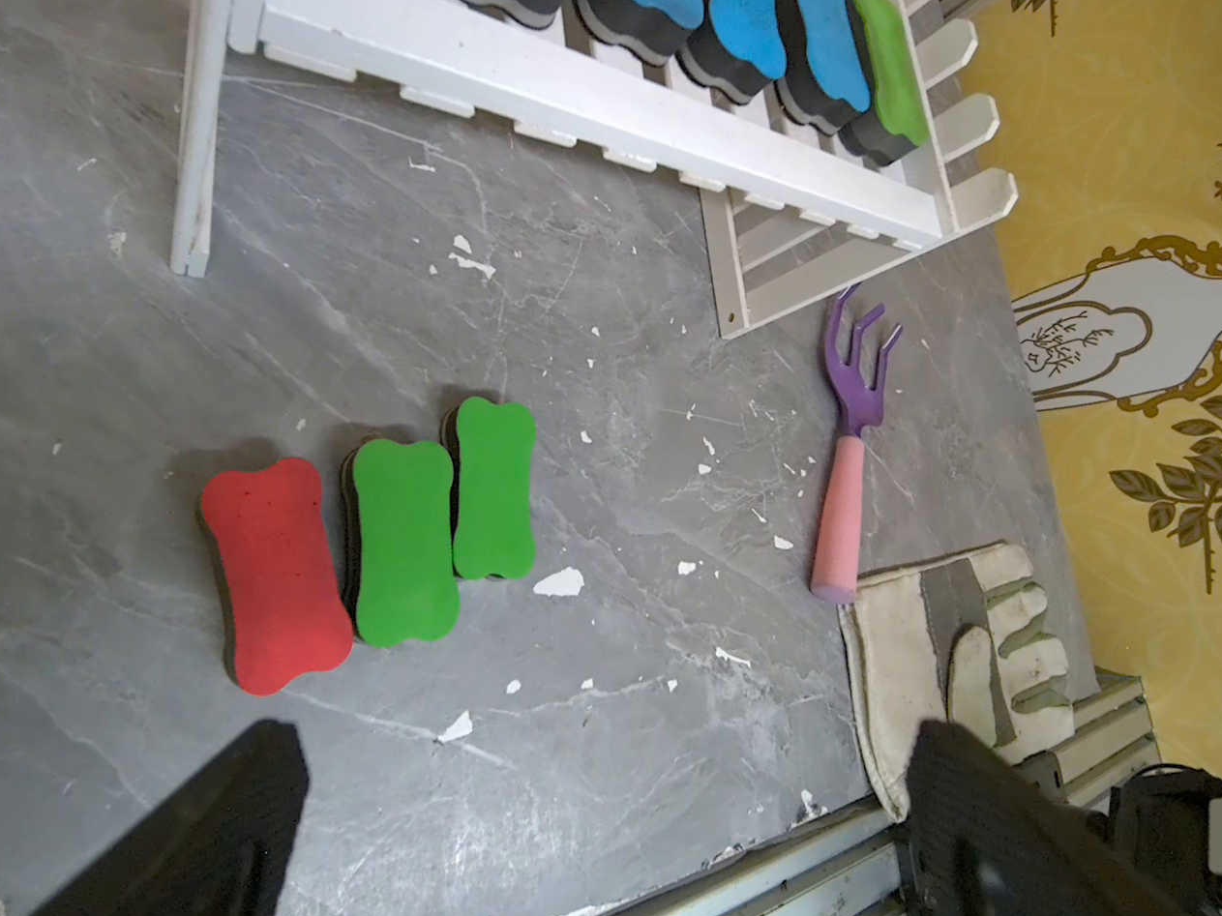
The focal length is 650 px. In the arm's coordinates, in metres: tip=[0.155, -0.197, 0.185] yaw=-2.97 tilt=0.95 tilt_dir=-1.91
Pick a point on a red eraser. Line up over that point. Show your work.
Red eraser: at (292, 629)
Where the gripper would land: (330, 678)
Gap right in the picture ≈ -0.015 m
Gap up in the picture ≈ 0.015 m
Picture right, in the arm's axes = (cos(yaw), sin(yaw)) = (cos(-2.97), sin(-2.97)) = (-0.985, -0.171)
Picture up, in the arm's axes = (-sin(yaw), cos(yaw)) = (0.171, -0.985)
Move = gap right * picture right + gap up * picture up = -0.015 * (-0.985, -0.171) + 0.015 * (0.171, -0.985) = (0.017, -0.012) m
New position = tip + move = (0.155, -0.197) + (0.017, -0.012) = (0.172, -0.209) m
Distance to move = sqrt(0.017^2 + (-0.012)^2) = 0.021 m
Already lined up (within 0.02 m)? 0.021 >= 0.02, so no
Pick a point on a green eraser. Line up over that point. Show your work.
Green eraser: at (491, 430)
Where the gripper would land: (330, 678)
Gap right in the picture ≈ 0.056 m
Gap up in the picture ≈ 0.091 m
Picture right, in the arm's axes = (cos(yaw), sin(yaw)) = (cos(-2.97), sin(-2.97)) = (-0.985, -0.171)
Picture up, in the arm's axes = (-sin(yaw), cos(yaw)) = (0.171, -0.985)
Move = gap right * picture right + gap up * picture up = 0.056 * (-0.985, -0.171) + 0.091 * (0.171, -0.985) = (-0.040, -0.099) m
New position = tip + move = (0.155, -0.197) + (-0.040, -0.099) = (0.115, -0.296) m
Distance to move = sqrt((-0.040)^2 + (-0.099)^2) = 0.107 m
Already lined up (within 0.02 m)? 0.107 >= 0.02, so no
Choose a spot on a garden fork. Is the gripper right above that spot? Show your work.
Garden fork: at (859, 398)
Where the gripper would land: (330, 678)
Gap right in the picture ≈ 0.338 m
Gap up in the picture ≈ 0.154 m
Picture right, in the arm's axes = (cos(yaw), sin(yaw)) = (cos(-2.97), sin(-2.97)) = (-0.985, -0.171)
Picture up, in the arm's axes = (-sin(yaw), cos(yaw)) = (0.171, -0.985)
Move = gap right * picture right + gap up * picture up = 0.338 * (-0.985, -0.171) + 0.154 * (0.171, -0.985) = (-0.307, -0.209) m
New position = tip + move = (0.155, -0.197) + (-0.307, -0.209) = (-0.152, -0.406) m
Distance to move = sqrt((-0.307)^2 + (-0.209)^2) = 0.371 m
Lined up (within 0.02 m)? 0.371 >= 0.02, so no
